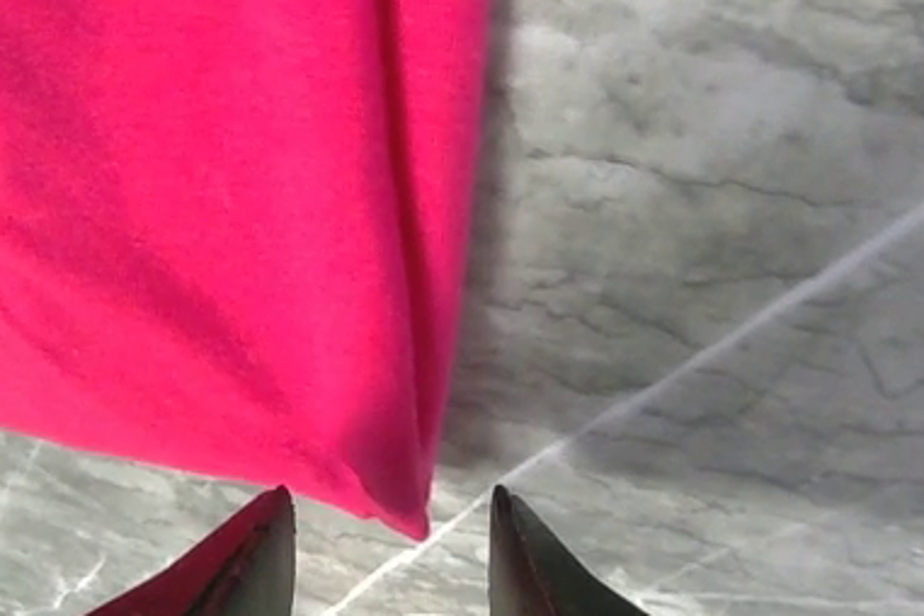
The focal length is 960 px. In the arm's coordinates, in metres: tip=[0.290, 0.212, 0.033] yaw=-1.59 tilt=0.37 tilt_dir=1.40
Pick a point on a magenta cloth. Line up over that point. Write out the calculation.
Magenta cloth: at (66, 124)
Going straight down, the gripper lands at: (408, 471)
Offset right in the picture ~ -0.049 m
Offset up in the picture ~ 0.053 m
Picture right, in the arm's axes = (cos(yaw), sin(yaw)) = (cos(-1.59), sin(-1.59)) = (-0.019, -1.000)
Picture up, in the arm's axes = (-sin(yaw), cos(yaw)) = (1.000, -0.019)
Move = offset right * picture right + offset up * picture up = -0.049 * (-0.019, -1.000) + 0.053 * (1.000, -0.019) = (0.054, 0.048) m
New position = tip + move = (0.290, 0.212) + (0.054, 0.048) = (0.344, 0.260) m
Length of the move = sqrt(0.054**2 + 0.048**2) = 0.072 m
Lined up before the move (within 0.02 m)? 0.072 >= 0.02, so no
